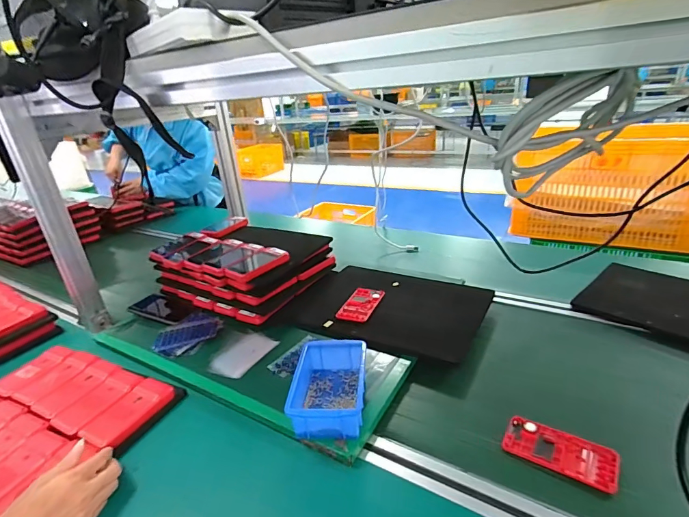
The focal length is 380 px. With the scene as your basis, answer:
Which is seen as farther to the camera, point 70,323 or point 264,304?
point 70,323

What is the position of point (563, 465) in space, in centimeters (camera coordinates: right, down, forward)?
(26.1, 24.6, 45.8)

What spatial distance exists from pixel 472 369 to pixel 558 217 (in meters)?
1.42

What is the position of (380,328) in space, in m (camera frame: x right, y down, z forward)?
(0.068, 0.132, 0.727)

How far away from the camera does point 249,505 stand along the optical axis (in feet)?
1.67

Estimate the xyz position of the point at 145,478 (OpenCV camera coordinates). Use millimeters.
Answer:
(-255, 281, 492)

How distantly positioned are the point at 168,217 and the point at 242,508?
1450 mm

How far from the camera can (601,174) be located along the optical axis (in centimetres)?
160.5

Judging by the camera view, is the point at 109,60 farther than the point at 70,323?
No

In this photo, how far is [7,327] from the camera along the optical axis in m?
0.78

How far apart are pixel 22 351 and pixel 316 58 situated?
86.5 cm

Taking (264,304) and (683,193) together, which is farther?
(683,193)

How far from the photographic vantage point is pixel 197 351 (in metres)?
0.70

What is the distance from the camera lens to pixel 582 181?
166.0 cm

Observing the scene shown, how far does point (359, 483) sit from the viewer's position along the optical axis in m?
0.50

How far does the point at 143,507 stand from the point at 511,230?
1.81m

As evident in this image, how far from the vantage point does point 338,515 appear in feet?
1.60

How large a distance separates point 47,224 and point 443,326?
77.6 centimetres

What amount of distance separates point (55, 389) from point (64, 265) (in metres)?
0.26

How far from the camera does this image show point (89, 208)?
1.41m

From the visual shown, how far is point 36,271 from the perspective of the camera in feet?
4.14

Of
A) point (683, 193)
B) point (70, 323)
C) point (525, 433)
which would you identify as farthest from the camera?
point (683, 193)

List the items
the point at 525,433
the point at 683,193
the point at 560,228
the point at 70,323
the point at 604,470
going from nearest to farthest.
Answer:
the point at 604,470 → the point at 525,433 → the point at 70,323 → the point at 683,193 → the point at 560,228
